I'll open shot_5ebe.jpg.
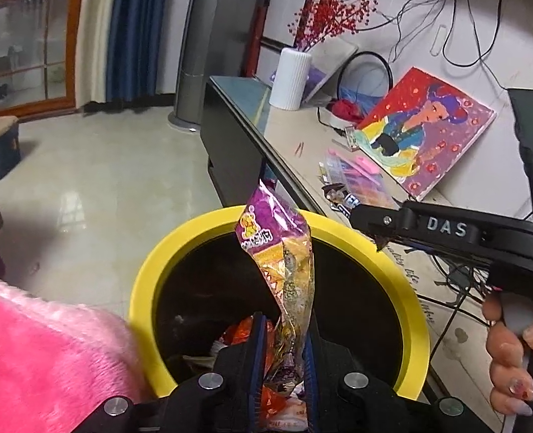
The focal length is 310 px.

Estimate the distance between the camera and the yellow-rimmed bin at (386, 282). 306 mm
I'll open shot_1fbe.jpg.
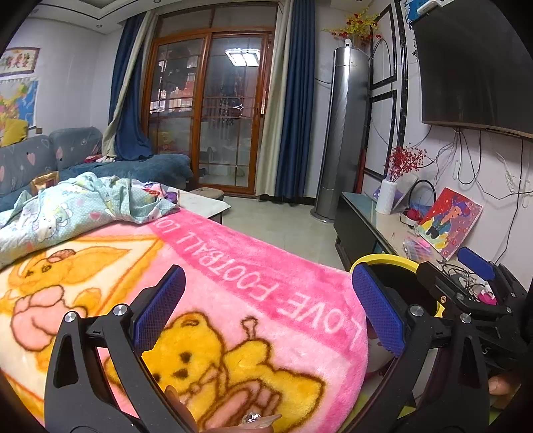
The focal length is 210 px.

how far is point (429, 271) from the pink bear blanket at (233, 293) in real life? 253 mm
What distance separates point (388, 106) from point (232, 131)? 1787 mm
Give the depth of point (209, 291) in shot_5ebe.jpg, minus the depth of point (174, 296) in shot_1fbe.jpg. 266 mm
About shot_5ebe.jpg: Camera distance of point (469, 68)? 579 mm
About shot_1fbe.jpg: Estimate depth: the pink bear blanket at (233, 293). 284 mm
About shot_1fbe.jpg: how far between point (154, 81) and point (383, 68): 2798 mm
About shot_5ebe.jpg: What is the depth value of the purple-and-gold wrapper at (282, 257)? 108 mm
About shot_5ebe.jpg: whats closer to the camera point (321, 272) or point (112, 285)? point (321, 272)
